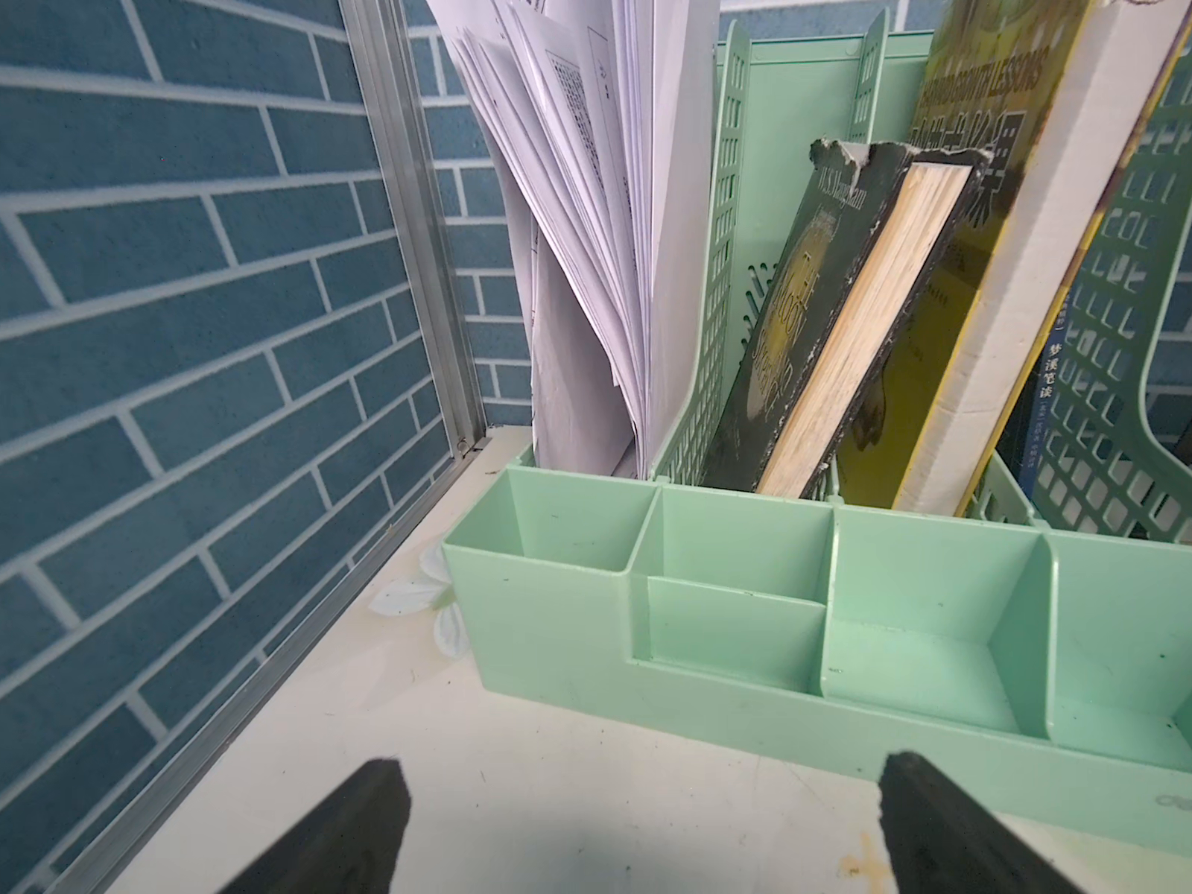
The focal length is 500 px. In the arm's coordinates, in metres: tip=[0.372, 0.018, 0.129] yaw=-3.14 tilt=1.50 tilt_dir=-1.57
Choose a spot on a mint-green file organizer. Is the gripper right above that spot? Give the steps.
Mint-green file organizer: pixel (714, 698)
Going straight down, the gripper lands: below the picture
Gap right in the picture ≈ 0.029 m
Gap up in the picture ≈ 0.084 m
Picture right, in the arm's axes = (cos(yaw), sin(yaw)) = (cos(-3.14), sin(-3.14)) = (-1.000, -0.002)
Picture up, in the arm's axes = (-sin(yaw), cos(yaw)) = (0.002, -1.000)
Move = gap right × picture right + gap up × picture up = 0.029 × (-1.000, -0.002) + 0.084 × (0.002, -1.000) = (-0.029, -0.084) m
Target = tip + move = (0.372, 0.018) + (-0.029, -0.084) = (0.343, -0.066) m
Distance to move = √((-0.029)² + (-0.084)²) = 0.089 m
Lined up (within 0.02 m)? 0.089 ≥ 0.02, so no
